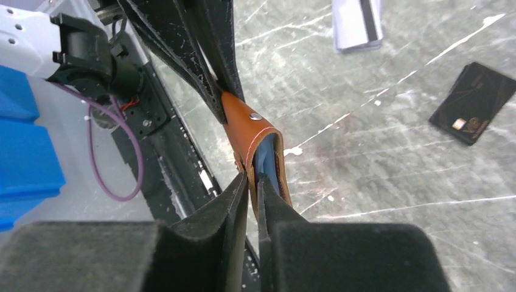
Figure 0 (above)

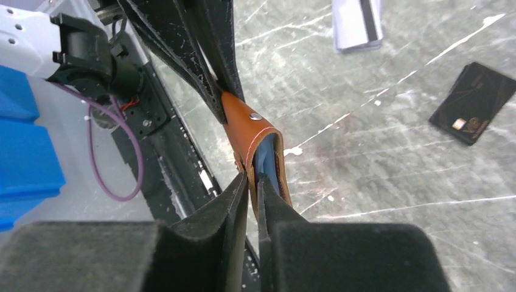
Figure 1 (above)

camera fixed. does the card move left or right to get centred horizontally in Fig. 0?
left

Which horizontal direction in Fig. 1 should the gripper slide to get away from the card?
left

